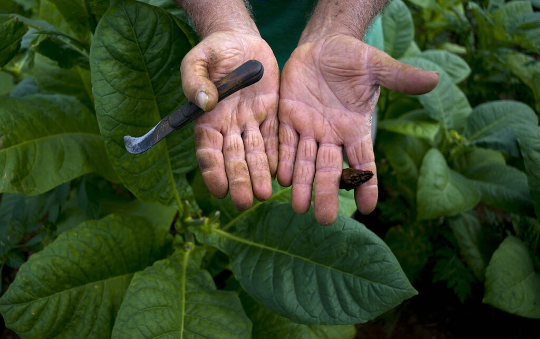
The distance between the camera and the large green leaf at (311, 265) comes out to 602 millimeters.
Of the rolled cigar and the spot at (106, 225), the more remote from the camera is the spot at (106, 225).
The camera sees the curved pruning knife at a depth of 540 millimeters.
Measured from the camera, the spot at (161, 94) is 620 millimeters away.
The distance from the curved pruning knife at (193, 109) to the spot at (360, 180) is 190 millimeters.
In this image, the depth of the spot at (348, 247) is roughly 591 millimeters.
The image puts the spot at (360, 180) at a depth of 543 millimeters.
